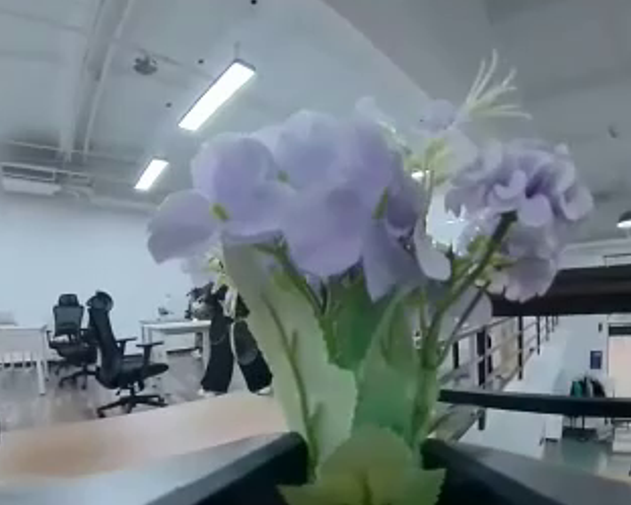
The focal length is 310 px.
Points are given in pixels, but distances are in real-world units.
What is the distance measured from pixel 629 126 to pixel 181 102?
6.512 m

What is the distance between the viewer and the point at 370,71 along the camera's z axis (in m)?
3.394

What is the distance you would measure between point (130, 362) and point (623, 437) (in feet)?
26.828

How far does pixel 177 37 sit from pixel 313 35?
137.8 centimetres

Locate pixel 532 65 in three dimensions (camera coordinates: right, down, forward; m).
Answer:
(2.396, -2.255, 2.773)

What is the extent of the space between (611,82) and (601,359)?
5.093 meters

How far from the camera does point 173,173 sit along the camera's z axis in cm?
597.1

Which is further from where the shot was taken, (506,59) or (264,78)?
(264,78)

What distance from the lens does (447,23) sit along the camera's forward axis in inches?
59.48

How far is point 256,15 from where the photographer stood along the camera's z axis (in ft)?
8.589

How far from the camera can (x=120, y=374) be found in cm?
227.1

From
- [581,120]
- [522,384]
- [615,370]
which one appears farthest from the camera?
[615,370]

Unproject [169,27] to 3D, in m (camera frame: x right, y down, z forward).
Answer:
(-1.489, -2.207, 2.646)

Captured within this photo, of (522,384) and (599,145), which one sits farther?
(599,145)

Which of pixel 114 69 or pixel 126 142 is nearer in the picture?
pixel 114 69

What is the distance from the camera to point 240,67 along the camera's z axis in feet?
7.549

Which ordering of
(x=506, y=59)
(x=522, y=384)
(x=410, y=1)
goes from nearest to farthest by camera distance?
(x=410, y=1), (x=522, y=384), (x=506, y=59)

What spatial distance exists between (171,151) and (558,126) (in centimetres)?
628.9

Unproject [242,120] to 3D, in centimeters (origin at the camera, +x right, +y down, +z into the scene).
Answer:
(-110.9, -195.2, 448.2)

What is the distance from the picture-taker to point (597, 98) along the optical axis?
2866 mm

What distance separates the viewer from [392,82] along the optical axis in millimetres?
3536

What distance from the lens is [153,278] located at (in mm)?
5775

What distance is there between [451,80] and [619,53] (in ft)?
9.673
